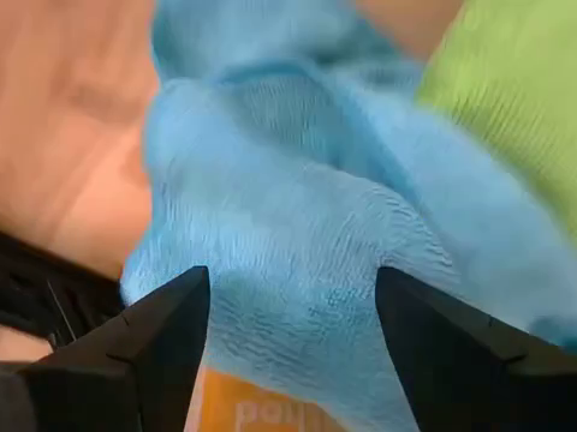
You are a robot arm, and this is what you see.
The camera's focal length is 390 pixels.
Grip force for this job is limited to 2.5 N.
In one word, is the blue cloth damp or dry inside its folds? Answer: Unknown
So how far away from us is the turquoise towel at pixel (284, 240) in this picture, in cm? Answer: 11.3
Work out how far the surface at (565, 28) is from the turquoise towel at pixel (284, 240). In cm, please. Answer: 9.4
In this picture, how far from the camera is the surface at (337, 199), in cm? Answer: 11.1
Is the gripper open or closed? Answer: The gripper is open.
depth of the surface at (479, 276)
In cm, please. Answer: 12.2
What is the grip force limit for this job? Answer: 2.5 N
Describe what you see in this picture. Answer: A crumpled light blue cloth lies in the middle of a brown, wood-like surface, with a lime green cloth at the upper right. An orange item with pale lettering is partly visible at the bottom, and a dark object sits at the left edge. The image is somewhat blurry.
